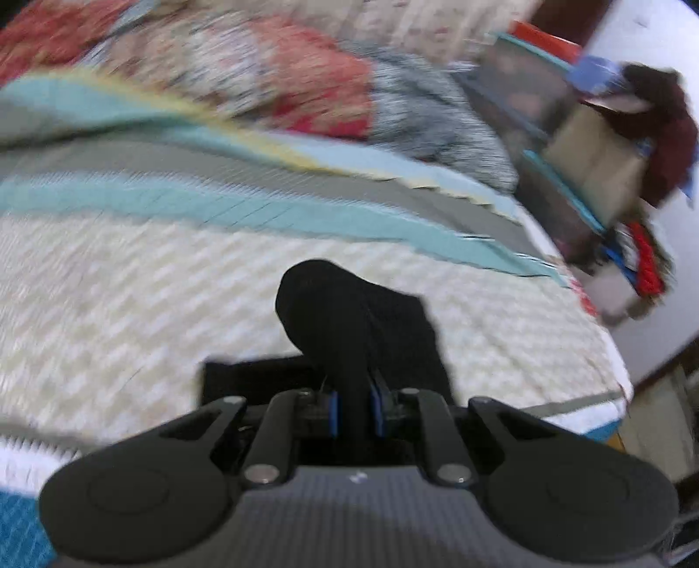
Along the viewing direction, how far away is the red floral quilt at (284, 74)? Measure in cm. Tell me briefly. In camera coordinates, the red floral quilt at (284, 74) has a depth of 51.6 centimetres.
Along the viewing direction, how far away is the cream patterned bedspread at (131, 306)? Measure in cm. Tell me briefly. In camera coordinates, the cream patterned bedspread at (131, 306) has a depth of 26.8 centimetres.
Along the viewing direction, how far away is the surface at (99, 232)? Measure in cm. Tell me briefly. In camera coordinates, the surface at (99, 232) has a depth of 29.6 centimetres.
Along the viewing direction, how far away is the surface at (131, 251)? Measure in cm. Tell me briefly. In camera coordinates, the surface at (131, 251) has a depth of 30.4 centimetres.
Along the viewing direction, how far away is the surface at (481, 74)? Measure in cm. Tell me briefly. In camera coordinates, the surface at (481, 74) has a depth of 110.7 centimetres.
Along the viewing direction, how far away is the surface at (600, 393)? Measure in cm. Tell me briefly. In camera coordinates, the surface at (600, 393) has a depth of 48.3 centimetres.
